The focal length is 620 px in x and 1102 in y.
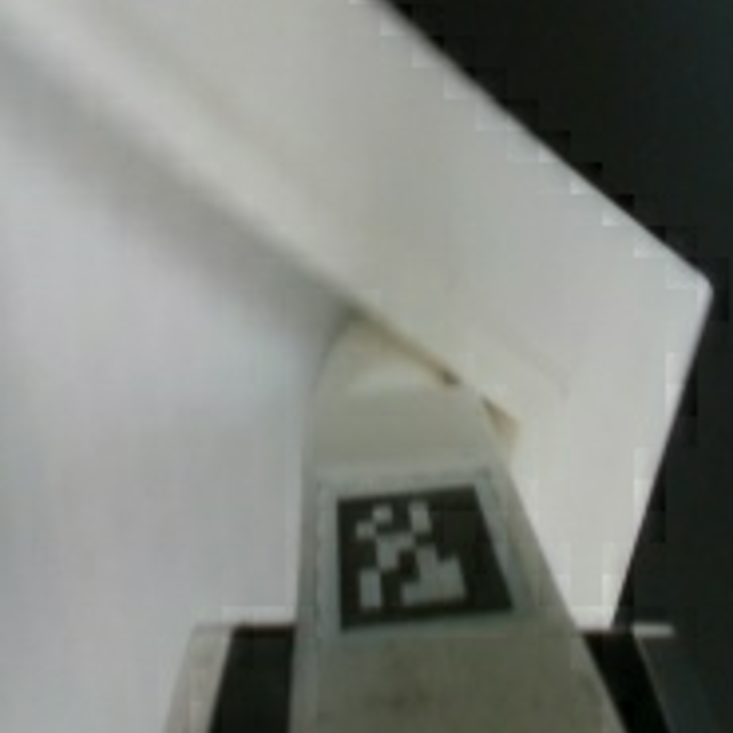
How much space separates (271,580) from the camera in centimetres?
14.9

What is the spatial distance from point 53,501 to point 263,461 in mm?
47

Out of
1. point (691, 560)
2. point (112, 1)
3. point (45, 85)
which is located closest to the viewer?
point (112, 1)

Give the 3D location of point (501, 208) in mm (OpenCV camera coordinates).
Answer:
(24, -16, 113)

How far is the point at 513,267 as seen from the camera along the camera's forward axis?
11.4 cm

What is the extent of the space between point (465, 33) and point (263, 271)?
53 millimetres

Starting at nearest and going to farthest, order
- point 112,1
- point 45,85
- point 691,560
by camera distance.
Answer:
point 112,1 → point 45,85 → point 691,560

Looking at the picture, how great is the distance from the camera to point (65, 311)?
0.14 meters

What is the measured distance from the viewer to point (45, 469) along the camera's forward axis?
14.4cm

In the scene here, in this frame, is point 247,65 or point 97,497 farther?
point 97,497

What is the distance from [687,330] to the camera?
11.6cm

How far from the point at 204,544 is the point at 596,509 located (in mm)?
87

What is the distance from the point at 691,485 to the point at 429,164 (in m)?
0.09

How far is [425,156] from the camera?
11.1 cm

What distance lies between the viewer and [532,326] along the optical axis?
0.12 meters

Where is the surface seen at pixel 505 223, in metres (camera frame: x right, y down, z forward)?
(0.025, -0.015, 0.113)

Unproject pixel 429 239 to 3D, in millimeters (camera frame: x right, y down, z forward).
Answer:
(12, -13, 113)

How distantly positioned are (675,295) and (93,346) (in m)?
0.12

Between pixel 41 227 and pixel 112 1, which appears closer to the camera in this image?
pixel 112 1

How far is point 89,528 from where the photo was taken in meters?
0.15

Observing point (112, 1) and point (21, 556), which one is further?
point (21, 556)

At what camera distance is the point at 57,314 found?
0.14 m

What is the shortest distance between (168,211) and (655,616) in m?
0.13
